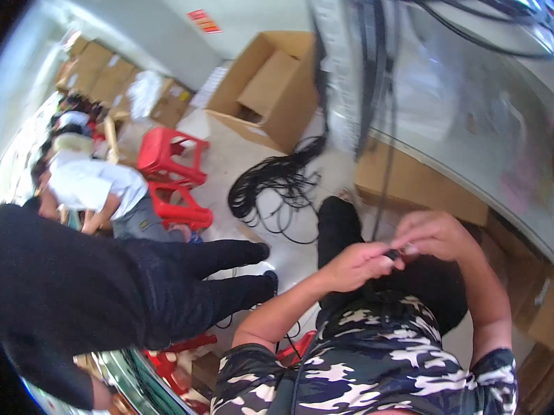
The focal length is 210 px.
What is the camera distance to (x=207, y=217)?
1292 millimetres

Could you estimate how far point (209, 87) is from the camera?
1554 mm

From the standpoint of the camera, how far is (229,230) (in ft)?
4.186

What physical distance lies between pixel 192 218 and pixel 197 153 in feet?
1.504

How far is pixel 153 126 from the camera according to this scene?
4.963 feet

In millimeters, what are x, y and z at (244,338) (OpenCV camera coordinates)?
(-61, 234, 325)

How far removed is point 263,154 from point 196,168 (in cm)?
46.5

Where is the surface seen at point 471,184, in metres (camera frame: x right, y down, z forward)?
(0.543, -0.060, 0.412)

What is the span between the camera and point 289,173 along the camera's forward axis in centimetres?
117.9

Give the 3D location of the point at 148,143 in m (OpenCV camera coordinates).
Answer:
(-0.798, -0.382, 1.101)

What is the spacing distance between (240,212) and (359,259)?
1.065 meters

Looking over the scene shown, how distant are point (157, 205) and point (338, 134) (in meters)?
1.037

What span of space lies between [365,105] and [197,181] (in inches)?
50.17

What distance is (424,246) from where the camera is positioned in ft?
0.700

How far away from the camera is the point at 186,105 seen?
5.197 ft

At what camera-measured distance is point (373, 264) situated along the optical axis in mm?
251

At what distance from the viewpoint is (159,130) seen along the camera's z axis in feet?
3.506
